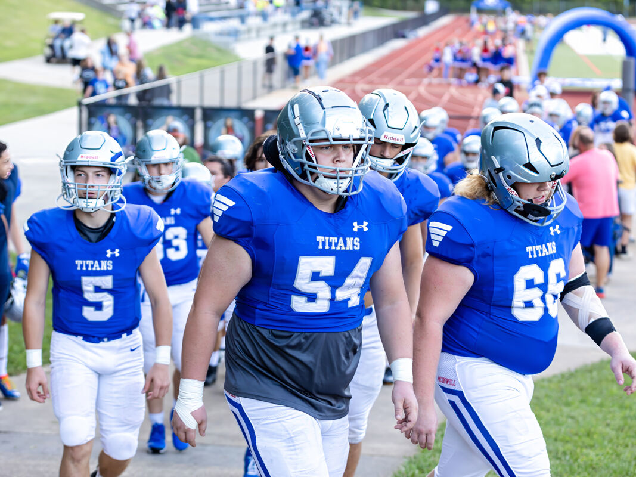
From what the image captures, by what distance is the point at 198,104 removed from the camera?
19801 millimetres

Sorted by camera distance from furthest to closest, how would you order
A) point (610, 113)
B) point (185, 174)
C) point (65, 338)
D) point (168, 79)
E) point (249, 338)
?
point (168, 79)
point (610, 113)
point (185, 174)
point (65, 338)
point (249, 338)

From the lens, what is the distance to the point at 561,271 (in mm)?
3668

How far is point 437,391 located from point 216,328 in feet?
3.69

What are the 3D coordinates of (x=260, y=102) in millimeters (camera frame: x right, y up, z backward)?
(-1812, 4313, -26071)

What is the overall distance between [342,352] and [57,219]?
1857 millimetres

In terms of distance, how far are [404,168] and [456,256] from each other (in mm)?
1362

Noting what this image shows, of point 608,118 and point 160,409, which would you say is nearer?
point 160,409

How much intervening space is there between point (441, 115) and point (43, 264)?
261 inches

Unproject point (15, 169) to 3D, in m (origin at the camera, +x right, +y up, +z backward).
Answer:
(-2.42, 0.56, -6.58)

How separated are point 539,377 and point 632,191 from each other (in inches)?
211

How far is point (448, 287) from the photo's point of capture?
3530 mm

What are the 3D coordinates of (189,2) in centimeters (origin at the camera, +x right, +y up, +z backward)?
(-681, 1256, -4375)

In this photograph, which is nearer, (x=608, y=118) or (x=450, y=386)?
(x=450, y=386)

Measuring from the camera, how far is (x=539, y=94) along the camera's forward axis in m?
14.6

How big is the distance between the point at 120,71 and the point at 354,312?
60.0 feet

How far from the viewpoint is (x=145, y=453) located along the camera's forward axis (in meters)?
5.69

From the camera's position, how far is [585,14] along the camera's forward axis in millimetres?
26331

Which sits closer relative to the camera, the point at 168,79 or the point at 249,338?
the point at 249,338

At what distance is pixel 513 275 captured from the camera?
3.53m

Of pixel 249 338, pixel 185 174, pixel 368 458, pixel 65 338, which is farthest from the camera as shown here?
pixel 185 174

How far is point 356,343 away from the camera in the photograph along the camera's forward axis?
3.42 metres

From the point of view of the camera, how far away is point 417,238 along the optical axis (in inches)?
191
